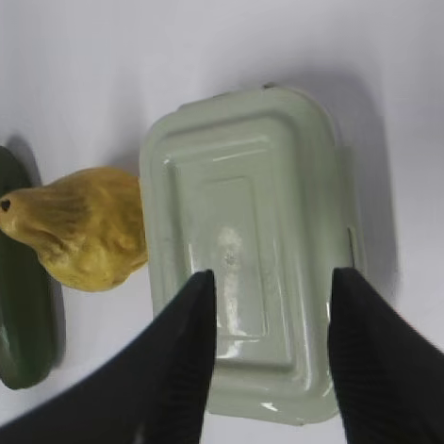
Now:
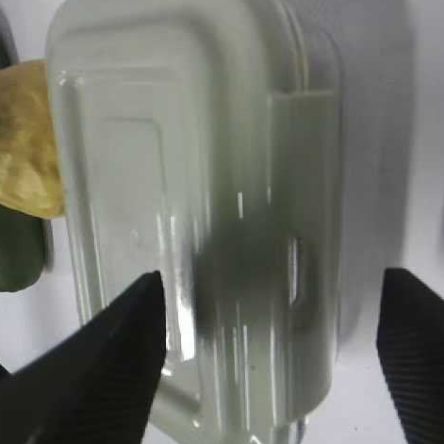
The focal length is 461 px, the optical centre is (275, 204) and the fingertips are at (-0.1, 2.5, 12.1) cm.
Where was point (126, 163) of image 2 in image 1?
[224, 206]
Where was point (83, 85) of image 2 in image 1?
[181, 163]
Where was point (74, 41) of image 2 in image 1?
[176, 137]
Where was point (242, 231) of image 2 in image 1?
[319, 231]
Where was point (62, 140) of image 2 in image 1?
[164, 204]
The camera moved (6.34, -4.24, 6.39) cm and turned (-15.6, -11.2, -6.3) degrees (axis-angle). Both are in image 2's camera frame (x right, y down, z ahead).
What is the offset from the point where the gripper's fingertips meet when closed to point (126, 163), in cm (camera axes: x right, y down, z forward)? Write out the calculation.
In image 1: (224, 206)
Lens distortion: small
Corrected for the turn = (224, 206) rotated by (15.6, 11.2, 6.3) degrees = (322, 77)
Parallax in x = 322 - 126 = 196 px
Pixels from centre = 322 - 275 = 47 px
Depth = (focal length * move right - pixels from centre * move ahead) / parallax = (461 * 6.34 - 47 * 6.39) / 196 = (2922.74 - 300.33) / 196 = 2622.41 / 196 = 13.4 cm
Right of the camera = (x - centre x) * depth / focal length = (126 - 275) * 13.4 / 461 = -4.3 cm
Down from the camera = (y - centre y) * depth / focal length = (163 - 204) * 13.4 / 461 = -1.2 cm
Offset = (right, down, depth) - fingertips = (-4.3, -1.2, 13.4) - (-0.1, 2.5, 12.1) = (-4.2, -3.7, 1.3) cm
Between the fingers? no
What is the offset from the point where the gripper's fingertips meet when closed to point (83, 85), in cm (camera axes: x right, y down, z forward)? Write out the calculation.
In image 1: (181, 163)
Lens distortion: small
Corrected for the turn = (181, 163) rotated by (15.6, 11.2, 6.3) degrees = (282, 26)
Parallax in x = 282 - 83 = 199 px
Pixels from centre = 282 - 275 = 7 px
Depth = (focal length * move right - pixels from centre * move ahead) / parallax = (461 * 6.34 - 7 * 6.39) / 199 = (2922.74 - 44.73) / 199 = 2878.01 / 199 = 14.5 cm
Right of the camera = (x - centre x) * depth / focal length = (83 - 275) * 14.5 / 461 = -6.0 cm
Down from the camera = (y - centre y) * depth / focal length = (85 - 204) * 14.5 / 461 = -3.7 cm
Offset = (right, down, depth) - fingertips = (-6.0, -3.7, 14.5) - (-0.1, 2.5, 12.1) = (-5.9, -6.2, 2.4) cm
Between the fingers? no
